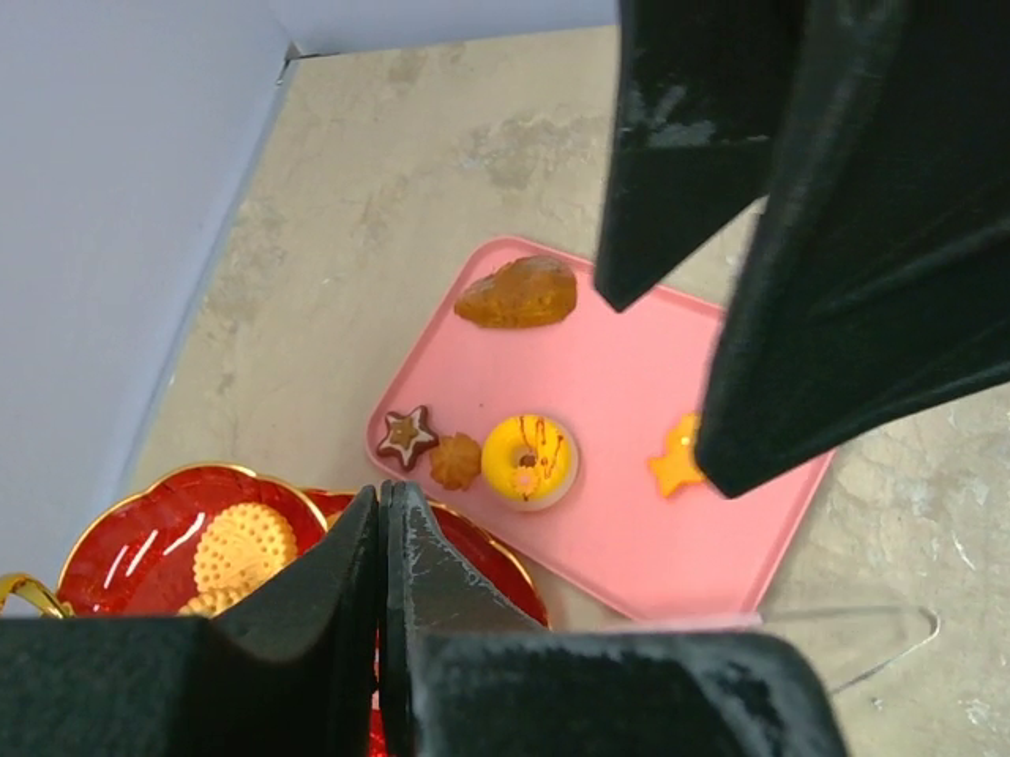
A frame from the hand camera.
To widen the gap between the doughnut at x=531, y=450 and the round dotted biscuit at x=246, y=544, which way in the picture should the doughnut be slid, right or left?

right

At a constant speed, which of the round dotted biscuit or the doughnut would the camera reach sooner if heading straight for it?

the round dotted biscuit

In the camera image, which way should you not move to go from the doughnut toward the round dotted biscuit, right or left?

right

